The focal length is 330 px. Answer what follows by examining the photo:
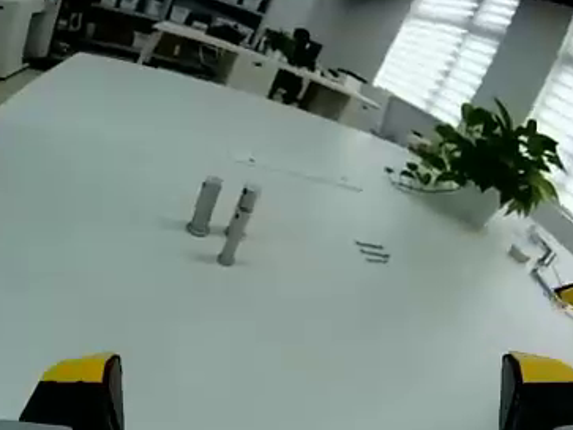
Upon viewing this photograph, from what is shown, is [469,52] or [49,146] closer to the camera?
[49,146]

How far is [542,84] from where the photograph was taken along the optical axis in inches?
79.60

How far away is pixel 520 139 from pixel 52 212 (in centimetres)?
106.3

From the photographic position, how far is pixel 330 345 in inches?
11.76

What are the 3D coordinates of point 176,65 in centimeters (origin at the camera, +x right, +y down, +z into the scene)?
(-162.3, -214.6, 432.8)

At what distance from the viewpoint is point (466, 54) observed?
2878mm

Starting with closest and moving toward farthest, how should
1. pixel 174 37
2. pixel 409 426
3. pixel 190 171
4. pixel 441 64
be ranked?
1. pixel 409 426
2. pixel 190 171
3. pixel 441 64
4. pixel 174 37

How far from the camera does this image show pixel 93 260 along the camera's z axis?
10.49 inches

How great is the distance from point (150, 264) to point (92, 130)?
1.000 ft

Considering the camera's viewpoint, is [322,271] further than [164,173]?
No

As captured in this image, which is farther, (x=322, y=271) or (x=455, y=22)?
(x=455, y=22)

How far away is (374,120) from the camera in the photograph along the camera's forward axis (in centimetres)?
331.6

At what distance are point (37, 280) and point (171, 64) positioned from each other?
4887 mm

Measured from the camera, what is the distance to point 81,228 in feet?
0.95

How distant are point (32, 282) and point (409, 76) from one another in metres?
4.17

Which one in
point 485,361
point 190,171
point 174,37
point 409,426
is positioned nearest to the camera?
point 409,426

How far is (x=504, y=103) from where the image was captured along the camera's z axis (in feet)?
7.76

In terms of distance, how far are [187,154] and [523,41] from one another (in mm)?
3188

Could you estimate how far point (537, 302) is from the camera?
1.958 ft

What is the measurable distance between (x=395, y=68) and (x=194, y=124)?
12.951ft

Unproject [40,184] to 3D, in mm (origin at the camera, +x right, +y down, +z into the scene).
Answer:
(-286, -35, 309)

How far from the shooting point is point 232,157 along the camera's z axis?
1.897 feet

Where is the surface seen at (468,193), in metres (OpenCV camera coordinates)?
(0.513, -0.061, 0.850)
